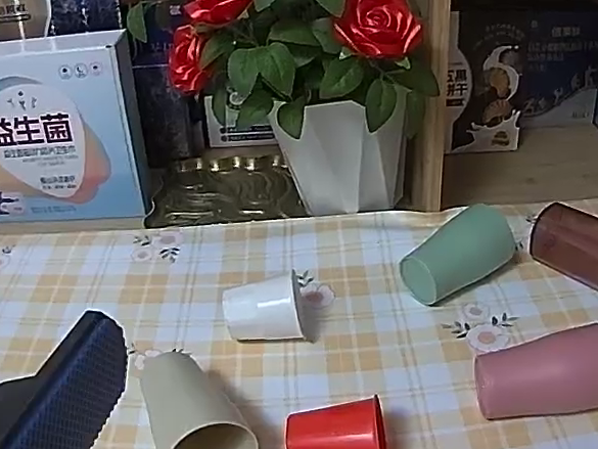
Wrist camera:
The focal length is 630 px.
(1) Is the 20 centimeters finger gap wide enough to fit the green cup located at (459, 253)?
1: Yes
2: No
Solution: 1: Yes
(2) Which vertical direction in the frame gets the pink cup located at (546, 370) over to the green cup located at (459, 253)?
1: down
2: up
Solution: 2: up
(3) In image coordinates, is the green cup located at (459, 253) located right or left of the beige cup located at (196, 424)?
1: left
2: right
Solution: 2: right
(4) Toward the pink cup located at (546, 370): must the red cup located at (336, 437) shift left or right in the frame?
1: right
2: left
Solution: 1: right
